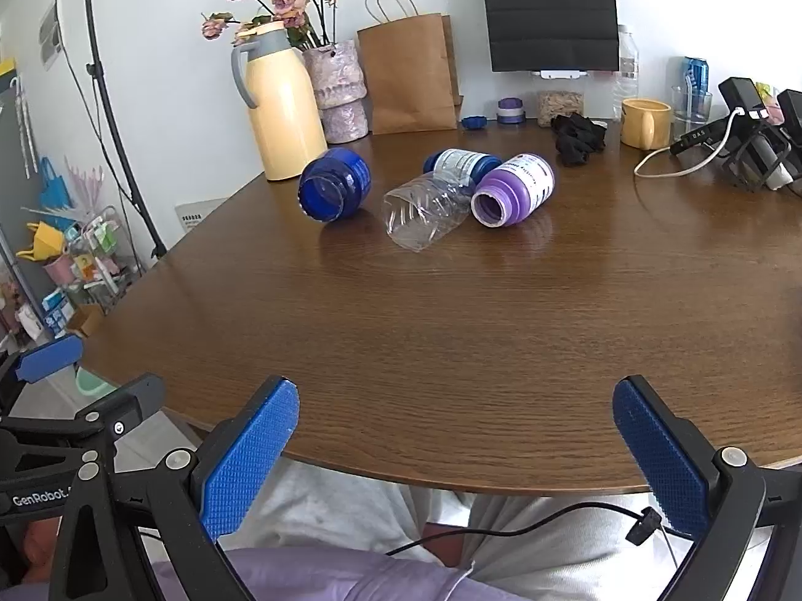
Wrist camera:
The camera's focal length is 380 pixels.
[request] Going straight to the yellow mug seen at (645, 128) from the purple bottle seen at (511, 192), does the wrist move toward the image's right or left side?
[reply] right
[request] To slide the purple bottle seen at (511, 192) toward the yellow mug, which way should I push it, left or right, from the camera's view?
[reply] right
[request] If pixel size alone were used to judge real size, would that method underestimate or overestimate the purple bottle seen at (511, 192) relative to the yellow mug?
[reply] overestimate
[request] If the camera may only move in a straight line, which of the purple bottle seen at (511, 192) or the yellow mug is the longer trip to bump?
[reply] the yellow mug
